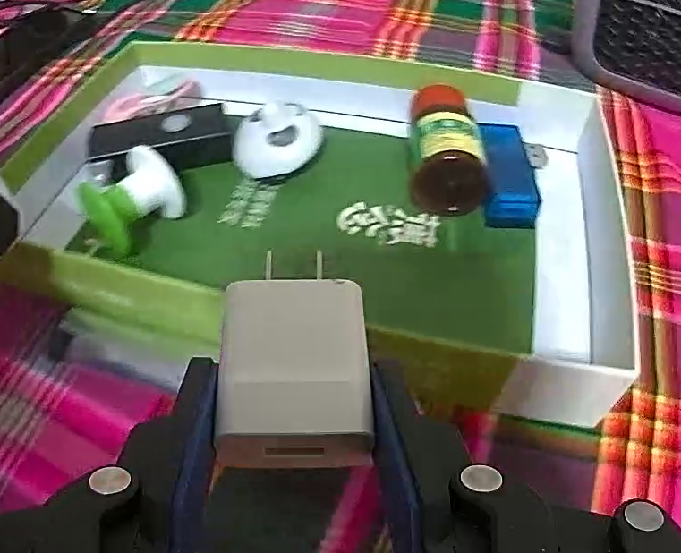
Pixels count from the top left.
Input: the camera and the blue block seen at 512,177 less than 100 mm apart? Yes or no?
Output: No
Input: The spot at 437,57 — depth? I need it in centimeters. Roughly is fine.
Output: 31
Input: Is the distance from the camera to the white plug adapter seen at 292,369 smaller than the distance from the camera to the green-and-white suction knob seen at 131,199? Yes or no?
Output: Yes
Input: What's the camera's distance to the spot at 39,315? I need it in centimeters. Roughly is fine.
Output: 19
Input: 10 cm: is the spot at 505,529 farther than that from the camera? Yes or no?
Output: No
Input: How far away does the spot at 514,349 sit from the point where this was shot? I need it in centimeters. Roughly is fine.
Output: 18
